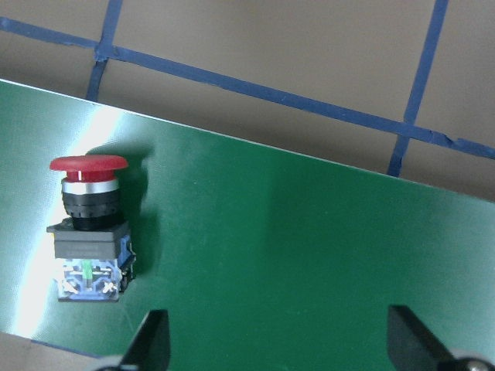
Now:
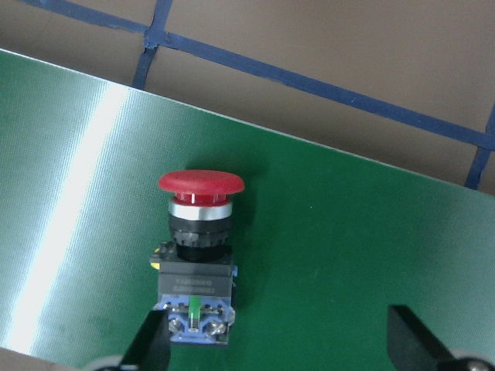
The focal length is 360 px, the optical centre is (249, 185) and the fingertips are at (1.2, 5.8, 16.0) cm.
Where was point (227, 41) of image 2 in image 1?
[168, 52]
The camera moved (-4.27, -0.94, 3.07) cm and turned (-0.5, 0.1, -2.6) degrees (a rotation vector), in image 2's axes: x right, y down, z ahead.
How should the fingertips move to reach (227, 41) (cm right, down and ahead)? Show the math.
Same point in image 1: (168, 52)
Lens distortion: small
Corrected for the turn = (168, 52) rotated by (0.5, -0.1, 2.6) degrees = (173, 45)
Disparity in x = 173 - 227 = -54 px
Pixels from centre = 173 - 249 = -76 px
Depth = (focal length * move right - pixels from centre * move ahead) / disparity = (360 * (-4.27) - (-76) * 3.07) / (-54) = (-1537.2 - (-233.32)) / (-54) = -1303.88 / (-54) = 24.1 cm
Right of the camera = (x - centre x) * depth / focal length = (227 - 249) * 24.1 / 360 = -1.5 cm
Down from the camera = (y - centre y) * depth / focal length = (41 - 185) * 24.1 / 360 = -9.6 cm
Offset = (right, down, depth) - fingertips = (-1.5, -9.6, 24.1) - (1.2, 5.8, 16.0) = (-2.7, -15.4, 8.1) cm
Would the fingertips close on that exact spot? no
